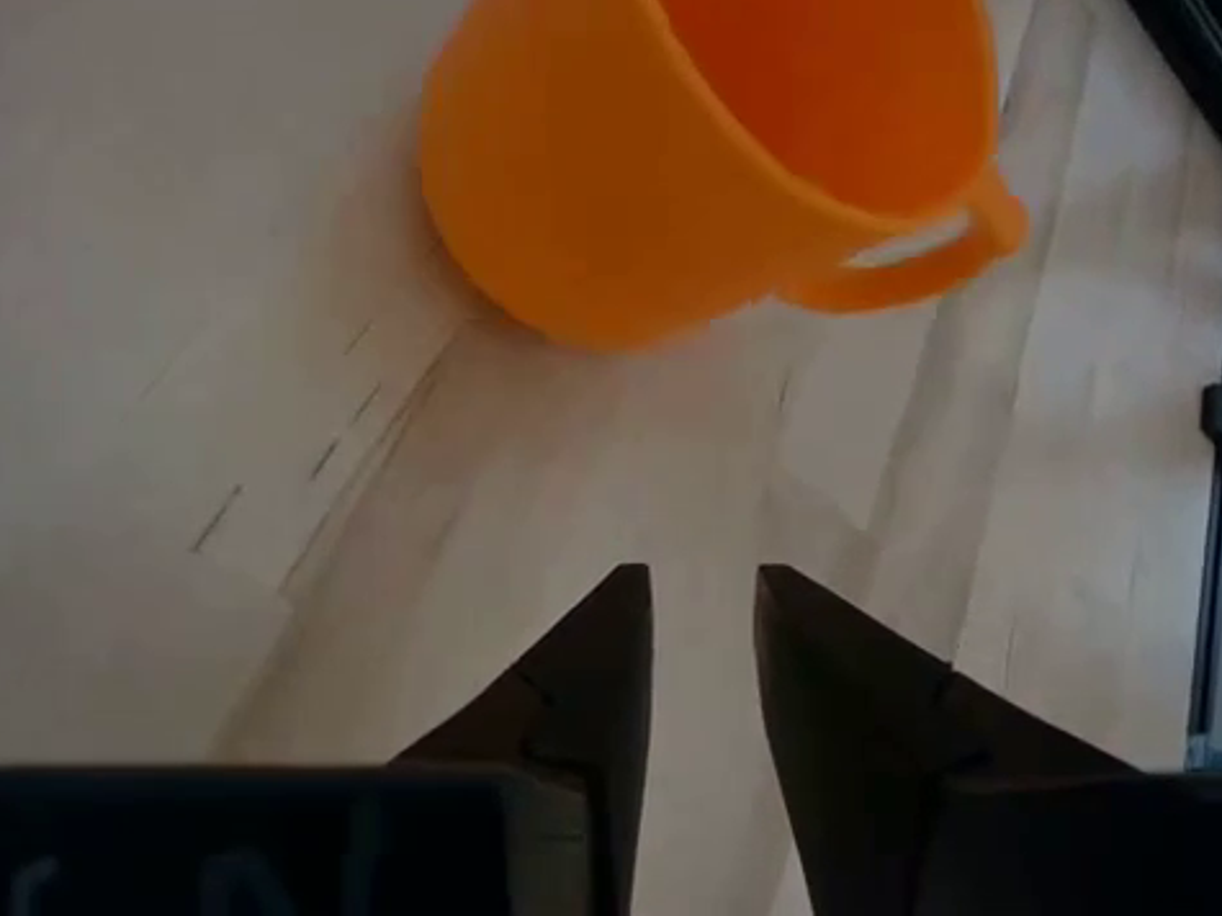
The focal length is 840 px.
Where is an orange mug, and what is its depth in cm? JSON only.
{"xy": [693, 140], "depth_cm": 12.1}
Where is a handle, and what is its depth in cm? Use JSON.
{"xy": [860, 289], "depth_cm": 18.7}
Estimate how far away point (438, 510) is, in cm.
17.7
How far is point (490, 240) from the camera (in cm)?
16.5
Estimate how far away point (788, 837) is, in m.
0.216
